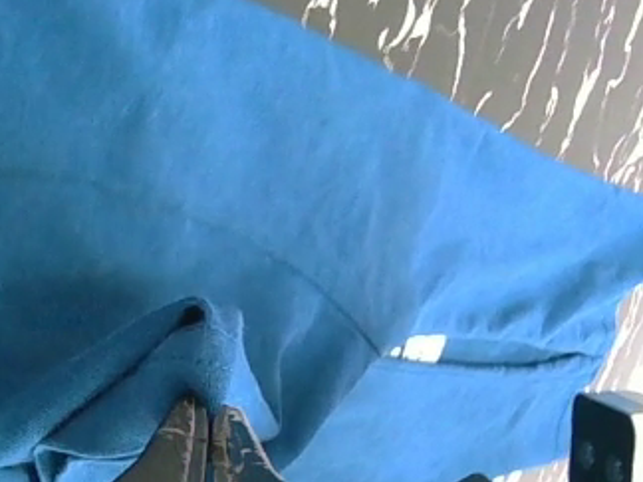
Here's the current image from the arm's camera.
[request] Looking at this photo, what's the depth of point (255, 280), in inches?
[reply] Approx. 10.0 in
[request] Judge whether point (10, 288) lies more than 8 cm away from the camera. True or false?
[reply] True
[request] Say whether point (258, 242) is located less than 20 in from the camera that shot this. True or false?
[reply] True
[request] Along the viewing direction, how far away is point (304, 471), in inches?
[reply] Approx. 4.1 in
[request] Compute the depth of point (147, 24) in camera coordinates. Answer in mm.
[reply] Approx. 193 mm
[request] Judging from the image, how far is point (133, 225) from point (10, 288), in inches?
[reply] Approx. 1.5 in
